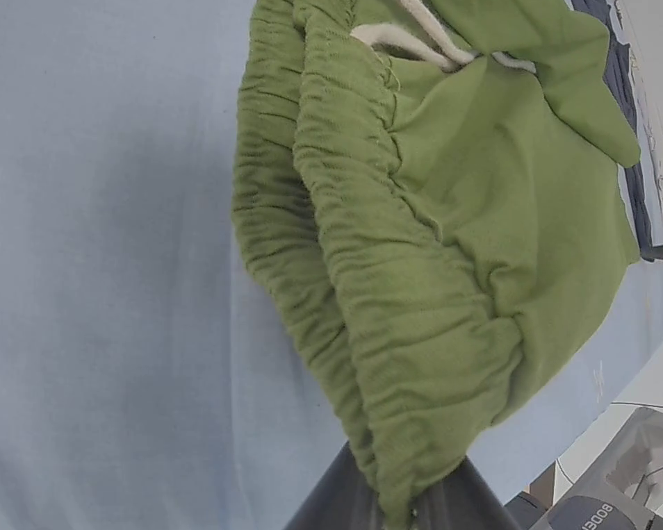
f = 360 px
Input: Is the camera closer to the spot at pixel [157, 403] than to the spot at pixel [527, 100]?
Output: yes
Input: distance from camera to the spot at pixel [569, 390]? Tell me briefly.
Output: Estimated at 23.7 cm.
Input: Which is closer to the camera if you compare the spot at pixel [151, 510] and the spot at pixel [378, 28]? Tell me briefly.
Output: The closer one is the spot at pixel [151, 510].
Input: distance camera the spot at pixel [232, 327]
Tell me briefly.
Output: 10.8 cm, roughly.
